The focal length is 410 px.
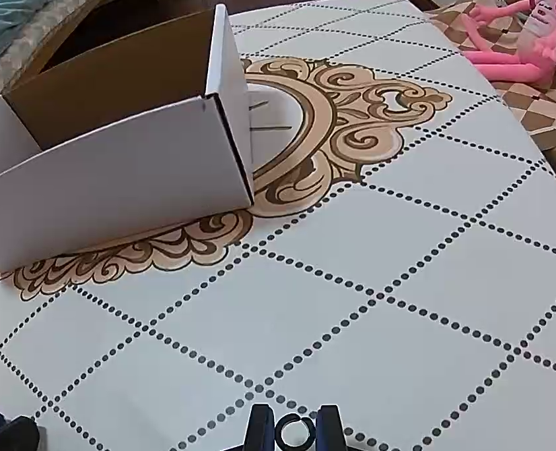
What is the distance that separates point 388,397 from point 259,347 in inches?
2.19

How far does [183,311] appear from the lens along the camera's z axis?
0.176 meters

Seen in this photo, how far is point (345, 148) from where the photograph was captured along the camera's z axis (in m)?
0.223

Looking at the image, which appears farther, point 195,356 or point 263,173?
point 263,173

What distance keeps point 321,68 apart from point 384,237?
0.161 m

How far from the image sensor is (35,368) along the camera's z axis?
0.567 feet

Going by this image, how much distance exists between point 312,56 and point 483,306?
231 millimetres

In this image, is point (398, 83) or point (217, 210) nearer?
point (217, 210)

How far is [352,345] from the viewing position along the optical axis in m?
0.152

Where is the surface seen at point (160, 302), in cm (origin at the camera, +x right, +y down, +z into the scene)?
(-5.5, 3.4, 18.2)

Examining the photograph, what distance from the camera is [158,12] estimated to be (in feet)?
5.978

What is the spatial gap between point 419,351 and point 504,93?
615 mm

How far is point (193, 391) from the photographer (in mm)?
151

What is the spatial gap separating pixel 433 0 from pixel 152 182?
141.6cm

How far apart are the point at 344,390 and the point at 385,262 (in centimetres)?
6.0

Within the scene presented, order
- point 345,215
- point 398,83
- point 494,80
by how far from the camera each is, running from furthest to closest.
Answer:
1. point 494,80
2. point 398,83
3. point 345,215

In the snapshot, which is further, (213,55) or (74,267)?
(74,267)

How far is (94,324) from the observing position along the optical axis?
0.596 ft

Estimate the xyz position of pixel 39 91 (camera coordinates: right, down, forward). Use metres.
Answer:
(-0.170, -0.106, 0.249)

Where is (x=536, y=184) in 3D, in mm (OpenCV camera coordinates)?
(137, -29, 187)

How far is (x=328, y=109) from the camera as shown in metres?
0.249

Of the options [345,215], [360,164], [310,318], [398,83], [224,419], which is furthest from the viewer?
[398,83]

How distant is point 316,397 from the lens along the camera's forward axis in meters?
0.141
